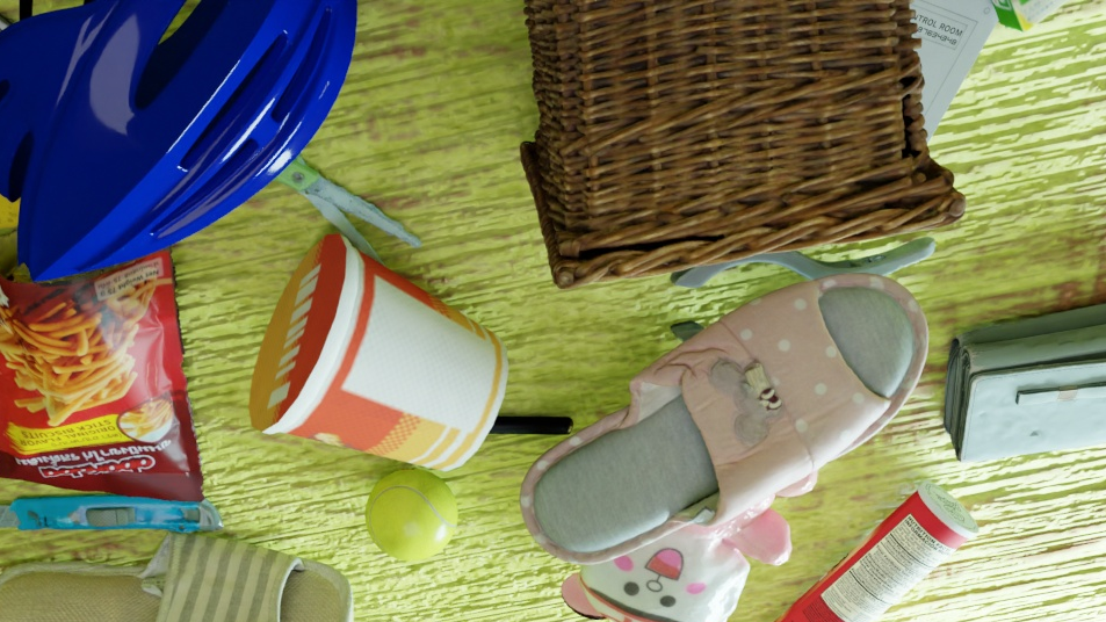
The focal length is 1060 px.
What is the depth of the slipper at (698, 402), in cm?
65.4
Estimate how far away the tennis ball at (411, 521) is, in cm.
74.9
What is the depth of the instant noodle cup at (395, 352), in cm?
65.3
